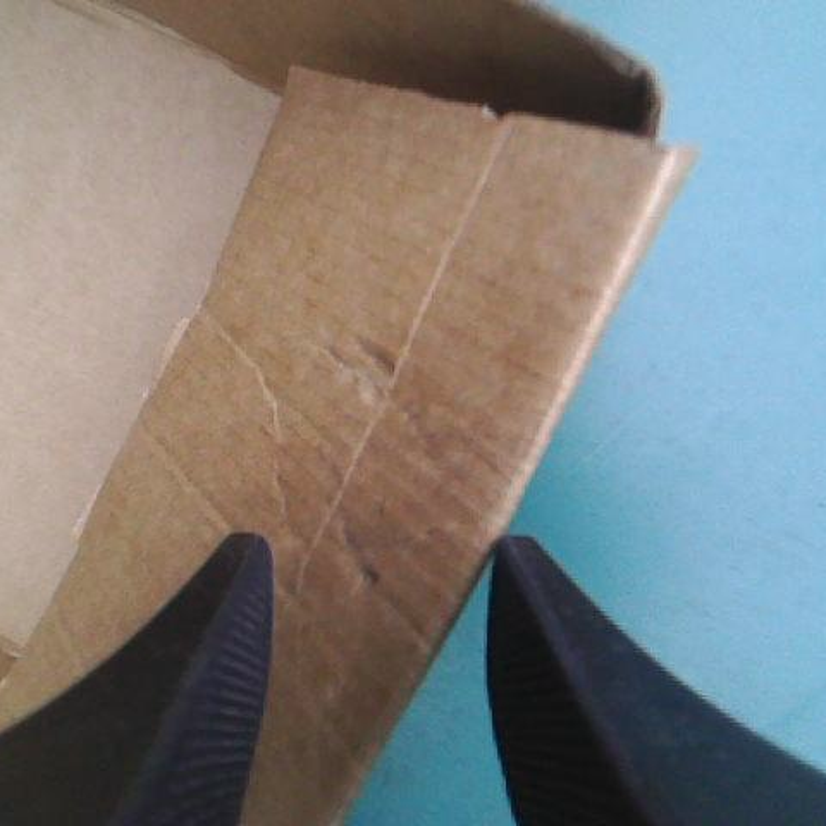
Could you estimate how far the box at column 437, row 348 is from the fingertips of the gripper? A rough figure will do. 4cm, roughly.
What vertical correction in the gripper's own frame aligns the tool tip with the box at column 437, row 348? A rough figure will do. Shift 3cm up.
